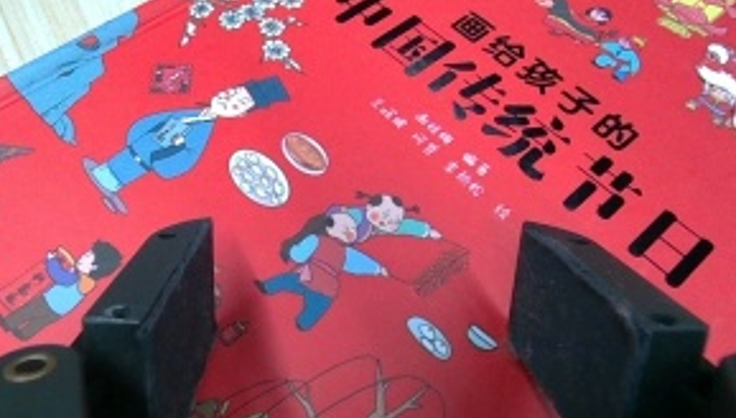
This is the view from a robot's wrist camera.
point (263, 128) depth (from camera): 13.0 centimeters
less depth (point (230, 309) vs point (1, 90)): Point (230, 309)
point (645, 121) ↔ the red picture book at (383, 169) distance: 6.5 centimeters
point (645, 121) range from camera: 14.0 centimeters
depth reading for the red picture book at (383, 169): 12.7 centimeters
which nearer point (21, 261) or point (564, 177): Point (21, 261)
estimated depth of point (709, 268): 12.1 centimeters
